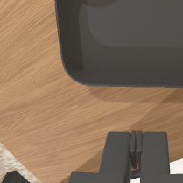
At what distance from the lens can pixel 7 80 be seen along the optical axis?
1.559 ft

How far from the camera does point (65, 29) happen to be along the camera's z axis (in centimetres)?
35.2

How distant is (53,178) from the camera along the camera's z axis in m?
0.647

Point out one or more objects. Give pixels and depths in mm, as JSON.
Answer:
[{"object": "tray", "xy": [149, 22], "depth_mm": 322}]

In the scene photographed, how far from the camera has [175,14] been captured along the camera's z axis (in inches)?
11.92

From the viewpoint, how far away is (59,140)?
0.533 m

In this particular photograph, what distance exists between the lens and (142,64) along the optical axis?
36.5cm

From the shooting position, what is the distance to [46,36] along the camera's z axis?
39.0cm

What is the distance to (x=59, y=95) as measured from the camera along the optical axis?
45.4 centimetres
